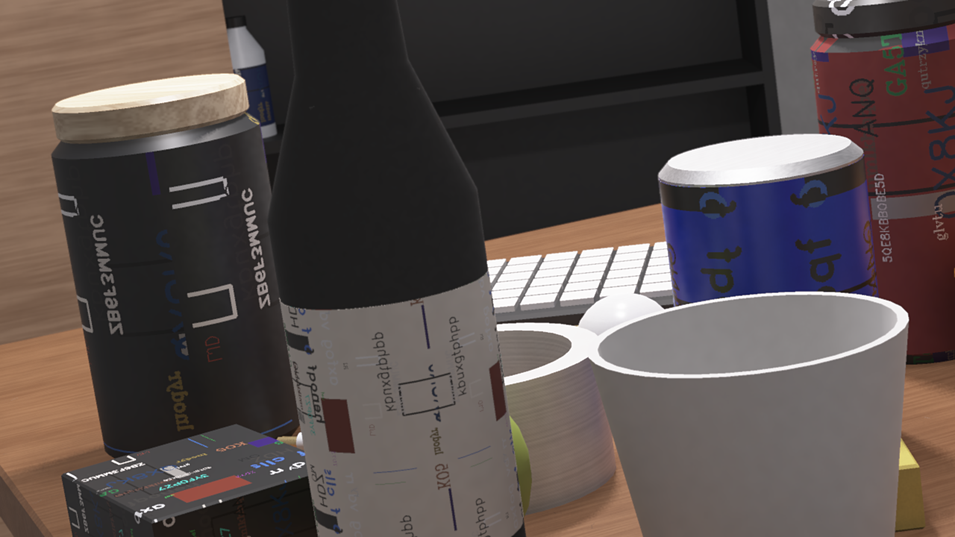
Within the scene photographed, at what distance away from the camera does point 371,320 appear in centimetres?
57.1

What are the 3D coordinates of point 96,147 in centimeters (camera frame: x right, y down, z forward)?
(-15.1, -4.8, 83.4)

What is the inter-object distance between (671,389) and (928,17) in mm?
320

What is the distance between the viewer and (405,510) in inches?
22.89

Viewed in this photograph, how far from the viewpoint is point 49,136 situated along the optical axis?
6.256 ft

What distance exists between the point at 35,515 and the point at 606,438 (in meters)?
0.232

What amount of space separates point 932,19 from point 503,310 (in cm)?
26.4

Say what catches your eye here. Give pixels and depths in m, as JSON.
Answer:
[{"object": "jar", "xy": [174, 260], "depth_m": 0.835}]

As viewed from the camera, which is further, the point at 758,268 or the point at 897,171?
the point at 897,171

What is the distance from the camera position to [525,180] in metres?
2.909

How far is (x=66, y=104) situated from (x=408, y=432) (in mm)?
334

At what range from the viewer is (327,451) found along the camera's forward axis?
1.926 feet

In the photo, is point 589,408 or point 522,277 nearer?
point 589,408

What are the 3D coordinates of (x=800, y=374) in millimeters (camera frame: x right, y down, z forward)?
(86, 28, 558)

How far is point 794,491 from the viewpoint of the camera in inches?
22.40

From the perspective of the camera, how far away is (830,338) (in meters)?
0.632

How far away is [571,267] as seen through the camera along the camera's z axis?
1067 mm

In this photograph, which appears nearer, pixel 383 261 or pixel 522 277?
pixel 383 261
